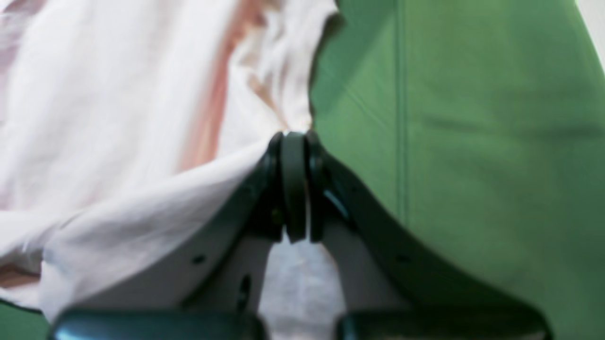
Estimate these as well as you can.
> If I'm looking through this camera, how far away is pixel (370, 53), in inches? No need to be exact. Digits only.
9
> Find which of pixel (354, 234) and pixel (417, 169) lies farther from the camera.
pixel (417, 169)
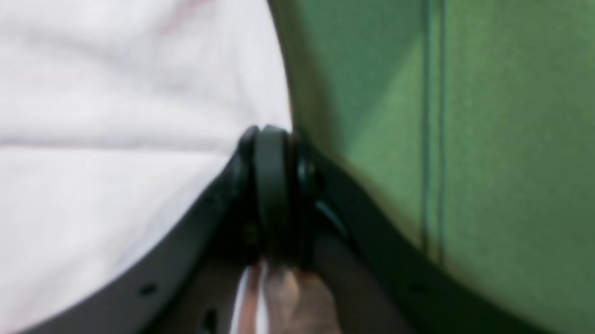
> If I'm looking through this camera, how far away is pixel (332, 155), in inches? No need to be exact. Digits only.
5
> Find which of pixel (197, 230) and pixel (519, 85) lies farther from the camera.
pixel (519, 85)
